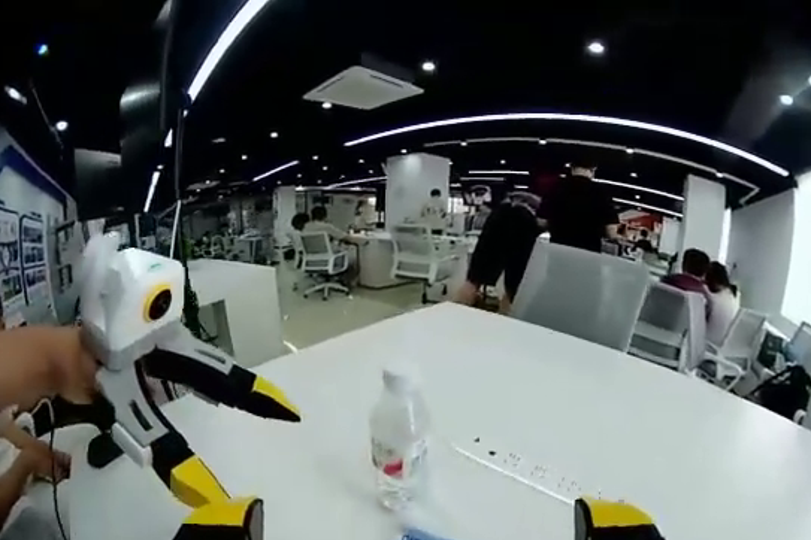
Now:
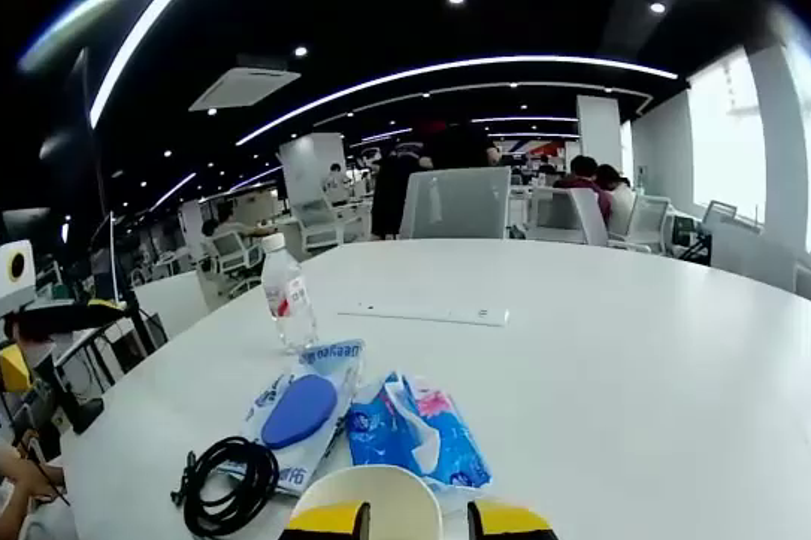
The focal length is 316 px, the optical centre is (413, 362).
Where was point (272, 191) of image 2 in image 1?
[370, 199]
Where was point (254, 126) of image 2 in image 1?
[366, 131]
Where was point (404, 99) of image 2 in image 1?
[519, 140]
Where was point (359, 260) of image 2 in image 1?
[469, 340]
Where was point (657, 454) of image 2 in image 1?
out of view
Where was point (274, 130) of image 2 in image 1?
[384, 140]
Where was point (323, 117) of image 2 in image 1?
[436, 139]
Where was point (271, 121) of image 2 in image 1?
[383, 131]
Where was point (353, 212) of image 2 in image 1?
[451, 249]
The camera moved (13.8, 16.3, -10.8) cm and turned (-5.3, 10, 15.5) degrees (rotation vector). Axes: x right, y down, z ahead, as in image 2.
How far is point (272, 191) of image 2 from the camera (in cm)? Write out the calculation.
Match in image 1: (370, 199)
Lens distortion: too large to triangulate
Estimated depth ≈ 489.2 cm
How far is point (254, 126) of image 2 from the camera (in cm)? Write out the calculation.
Match in image 1: (366, 131)
Lens distortion: too large to triangulate
Estimated depth ≈ 353.7 cm
